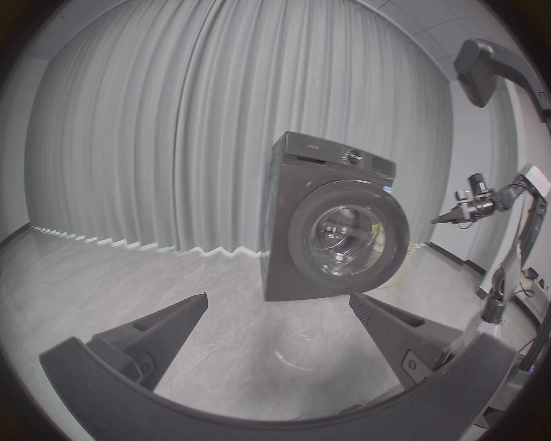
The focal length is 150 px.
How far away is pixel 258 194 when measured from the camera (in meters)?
1.074

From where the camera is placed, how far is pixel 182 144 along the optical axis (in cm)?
84.2

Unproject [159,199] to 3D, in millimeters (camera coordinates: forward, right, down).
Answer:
(929, -847, -159)

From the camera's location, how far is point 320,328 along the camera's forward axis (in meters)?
0.641

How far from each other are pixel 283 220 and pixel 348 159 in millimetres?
375

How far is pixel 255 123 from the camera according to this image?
903 millimetres

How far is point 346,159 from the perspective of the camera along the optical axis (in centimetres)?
55.1

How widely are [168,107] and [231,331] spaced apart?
139.7cm

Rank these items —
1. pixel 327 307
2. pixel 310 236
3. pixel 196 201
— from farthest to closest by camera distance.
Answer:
pixel 196 201 > pixel 327 307 > pixel 310 236

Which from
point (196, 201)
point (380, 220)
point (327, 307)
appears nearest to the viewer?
point (380, 220)

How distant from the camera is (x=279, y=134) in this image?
0.943 m

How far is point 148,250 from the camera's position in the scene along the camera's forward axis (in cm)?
102.6

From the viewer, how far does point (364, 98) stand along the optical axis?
3.054ft

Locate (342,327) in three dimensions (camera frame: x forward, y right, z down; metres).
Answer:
(0.642, 0.359, 0.566)

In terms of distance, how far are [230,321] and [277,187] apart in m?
0.670

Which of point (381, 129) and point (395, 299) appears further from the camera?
point (381, 129)

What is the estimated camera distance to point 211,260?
1.084 m

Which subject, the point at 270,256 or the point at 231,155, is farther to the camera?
the point at 231,155

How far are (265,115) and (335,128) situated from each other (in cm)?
54.3

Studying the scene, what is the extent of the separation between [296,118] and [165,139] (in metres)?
0.916

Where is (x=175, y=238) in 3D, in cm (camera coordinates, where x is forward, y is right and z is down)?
(102.1, -77.1, 13.6)

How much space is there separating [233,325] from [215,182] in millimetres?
915

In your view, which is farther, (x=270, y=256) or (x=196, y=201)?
(x=196, y=201)
